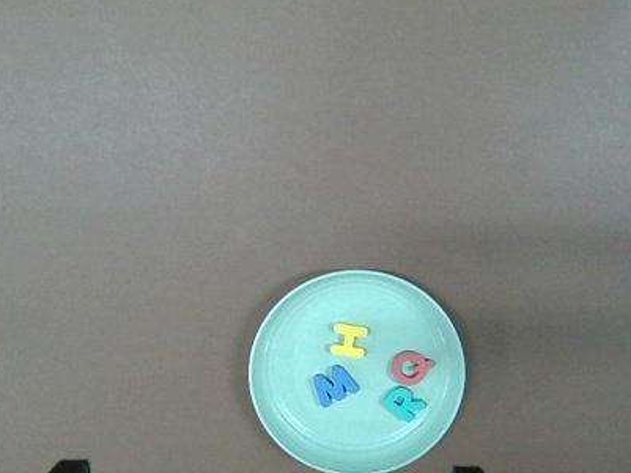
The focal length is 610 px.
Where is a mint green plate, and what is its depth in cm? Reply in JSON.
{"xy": [359, 436], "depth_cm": 59.1}
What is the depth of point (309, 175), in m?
0.558
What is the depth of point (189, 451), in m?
0.601
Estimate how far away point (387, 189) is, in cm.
55.9
